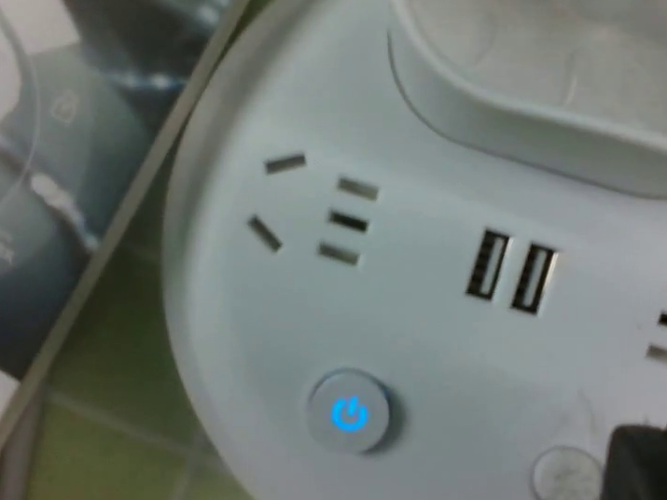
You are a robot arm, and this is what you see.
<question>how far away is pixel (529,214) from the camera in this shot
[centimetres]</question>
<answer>~15.5 cm</answer>
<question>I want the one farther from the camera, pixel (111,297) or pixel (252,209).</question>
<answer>pixel (111,297)</answer>
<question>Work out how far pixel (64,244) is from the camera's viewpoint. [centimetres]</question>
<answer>~15.5 cm</answer>
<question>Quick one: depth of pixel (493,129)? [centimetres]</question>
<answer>~15.0 cm</answer>
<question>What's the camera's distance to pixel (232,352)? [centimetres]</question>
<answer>~16.2 cm</answer>
